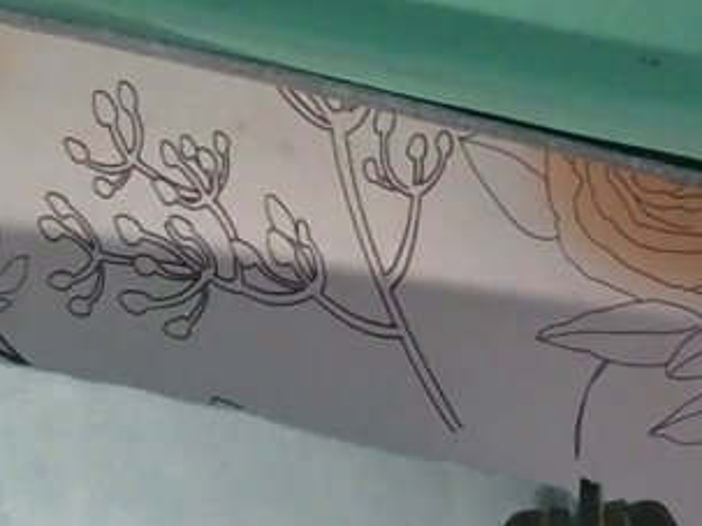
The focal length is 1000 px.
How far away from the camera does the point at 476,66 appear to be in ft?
0.37

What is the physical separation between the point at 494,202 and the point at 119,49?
51 millimetres

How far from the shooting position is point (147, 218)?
13.4 cm

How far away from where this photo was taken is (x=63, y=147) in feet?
0.45

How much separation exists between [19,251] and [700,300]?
8.8 centimetres

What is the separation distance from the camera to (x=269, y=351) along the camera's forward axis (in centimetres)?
13.0

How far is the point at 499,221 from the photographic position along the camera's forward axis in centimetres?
11.7

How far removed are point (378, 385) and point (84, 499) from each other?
0.120 ft

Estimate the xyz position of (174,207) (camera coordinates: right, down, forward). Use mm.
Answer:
(-21, -7, 132)

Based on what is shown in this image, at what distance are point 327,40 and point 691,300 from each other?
0.05 metres

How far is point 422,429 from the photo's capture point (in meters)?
0.12

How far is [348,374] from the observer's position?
4.96 inches

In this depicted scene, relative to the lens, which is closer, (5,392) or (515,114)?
(515,114)

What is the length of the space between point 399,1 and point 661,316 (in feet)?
0.16

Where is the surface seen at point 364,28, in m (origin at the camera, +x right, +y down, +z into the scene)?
(0.002, -0.027, 0.118)

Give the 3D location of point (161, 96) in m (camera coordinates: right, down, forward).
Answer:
(-0.023, -0.021, 0.131)

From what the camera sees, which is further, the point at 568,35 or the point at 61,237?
the point at 61,237

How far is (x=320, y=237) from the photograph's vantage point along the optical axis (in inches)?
4.93

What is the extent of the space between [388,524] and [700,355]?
41mm

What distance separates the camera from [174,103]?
13.0 centimetres
